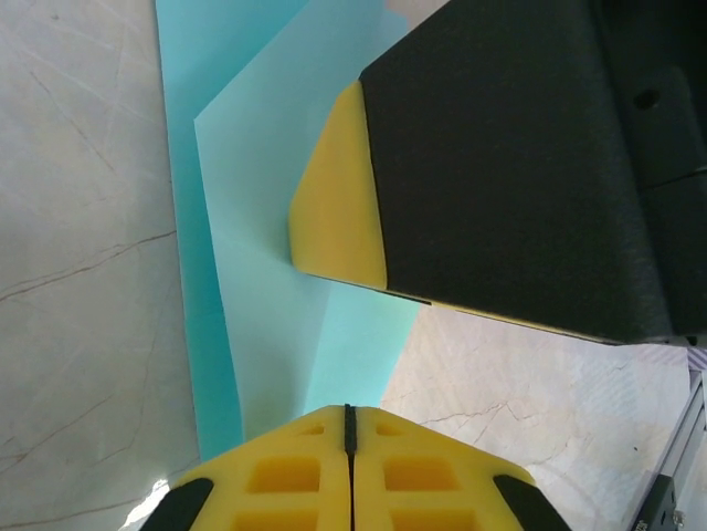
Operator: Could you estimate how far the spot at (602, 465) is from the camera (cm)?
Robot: 29.2 cm
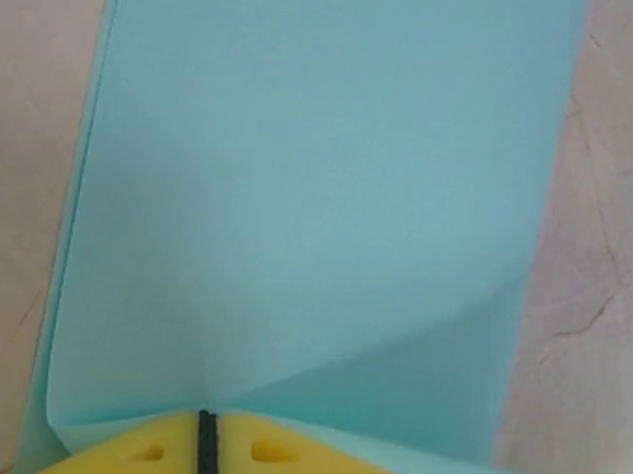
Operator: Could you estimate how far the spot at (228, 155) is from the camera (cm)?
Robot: 8.8 cm
